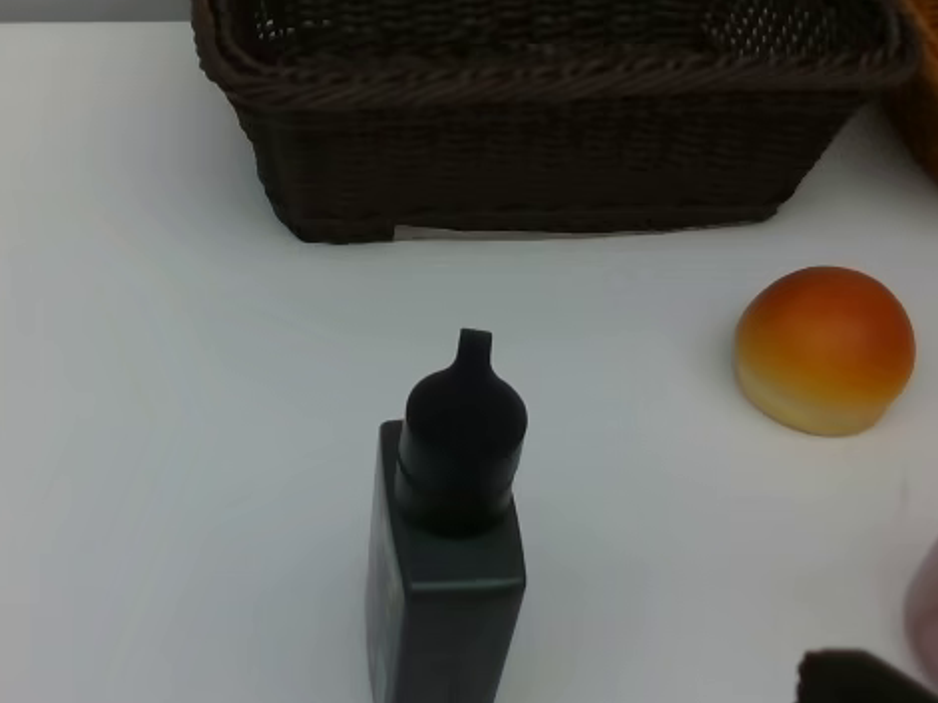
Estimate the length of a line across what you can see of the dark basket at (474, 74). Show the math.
Actual size ≈ 26.6 cm
Edge pixels: (214, 79), (901, 79)
Size in pixels = 901 − 214 = 687 px
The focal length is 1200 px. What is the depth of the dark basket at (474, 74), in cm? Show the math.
Depth = focal length × actual size ÷ size in pixels = 1200 × 26.6 ÷ 687 = 46.5 cm
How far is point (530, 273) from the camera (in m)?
0.530
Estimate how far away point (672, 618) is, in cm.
42.3
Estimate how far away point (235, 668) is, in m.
0.402
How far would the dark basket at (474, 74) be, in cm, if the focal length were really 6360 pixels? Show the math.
Depth = focal length × actual size ÷ size in pixels = 6360 × 26.6 ÷ 687 = 246.3 cm
